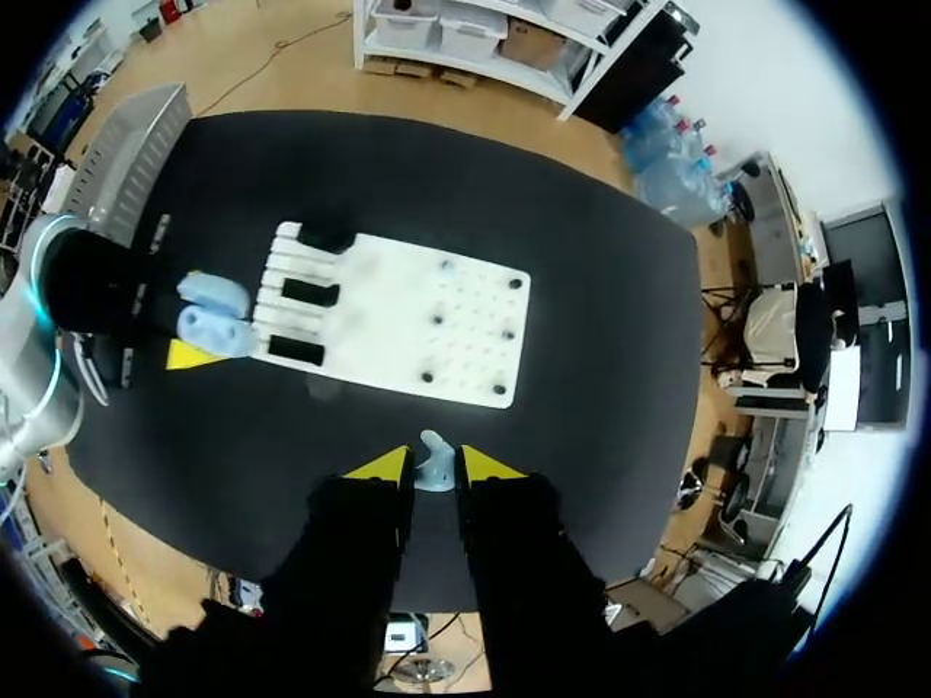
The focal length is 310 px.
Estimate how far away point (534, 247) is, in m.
0.36
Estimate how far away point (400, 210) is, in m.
0.33
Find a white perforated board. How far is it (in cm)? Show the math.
Position in the image: (428, 323)
Endpoints: (377, 387), (407, 243)
Apparent span = √((407 - 377)² + (387 - 243)²) = 147 px
Physical span ≈ 15.7 cm
Depth = focal length × physical span / apparent span = 310 × 15.7 / 147 = 33.1 cm
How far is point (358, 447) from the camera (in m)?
0.31
